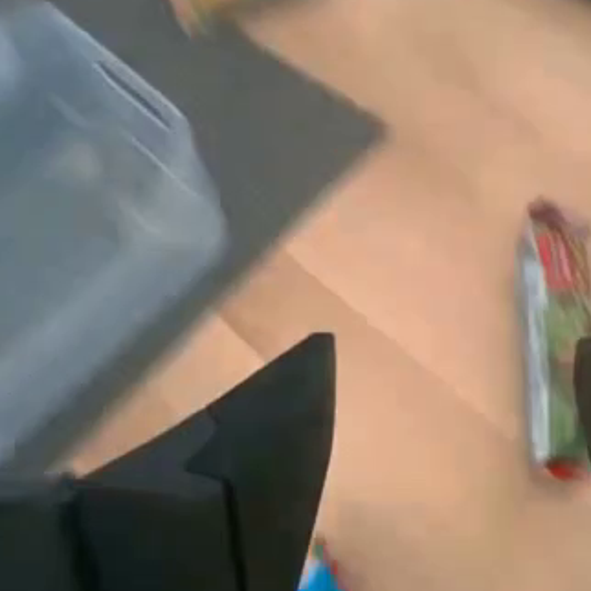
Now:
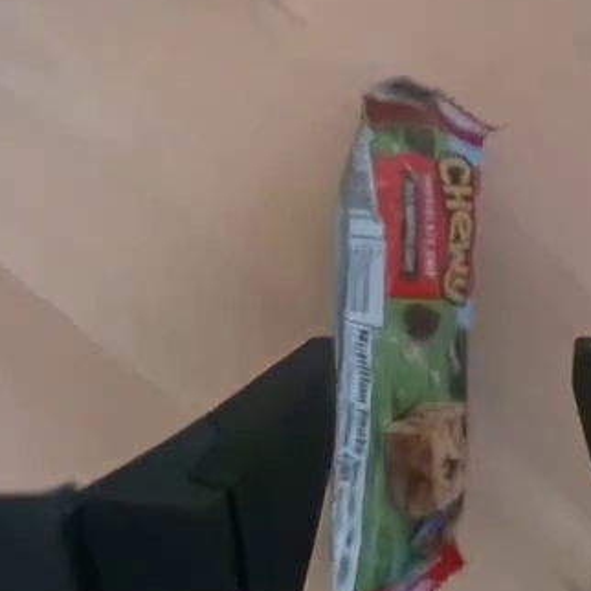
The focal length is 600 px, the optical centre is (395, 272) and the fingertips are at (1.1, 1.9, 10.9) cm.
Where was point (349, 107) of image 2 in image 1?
[520, 216]
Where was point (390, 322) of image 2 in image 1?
[550, 300]
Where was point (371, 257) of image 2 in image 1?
[537, 276]
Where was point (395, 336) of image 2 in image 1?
[554, 307]
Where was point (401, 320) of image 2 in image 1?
[556, 300]
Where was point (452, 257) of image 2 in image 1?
[577, 273]
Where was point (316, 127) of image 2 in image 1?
[504, 231]
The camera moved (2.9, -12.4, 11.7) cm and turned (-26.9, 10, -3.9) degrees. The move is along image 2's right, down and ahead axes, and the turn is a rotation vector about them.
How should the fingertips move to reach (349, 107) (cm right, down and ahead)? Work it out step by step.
In image 1: (520, 216)
Lens distortion: small
Corrected for the turn = (520, 216) rotated by (26.9, -10, 3.9) degrees = (438, -94)
Disparity in y = -94 - 107 = -201 px
Pixels from centre = -94 - 272 = -366 px
Depth = (focal length * move down - pixels from centre * move ahead) / disparity = (600 * (-12.4) - (-366) * 11.7) / (-201) = (-7440 - (-4282.2)) / (-201) = -3157.8 / (-201) = 15.7 cm
Right of the camera = (x - centre x) * depth / focal length = (349 - 395) * 15.7 / 600 = -1.2 cm
Down from the camera = (y - centre y) * depth / focal length = (107 - 272) * 15.7 / 600 = -4.3 cm
Offset = (right, down, depth) - fingertips = (-1.2, -4.3, 15.7) - (1.1, 1.9, 10.9) = (-2.3, -6.2, 4.8) cm
Would closing now pinch that exact spot? no
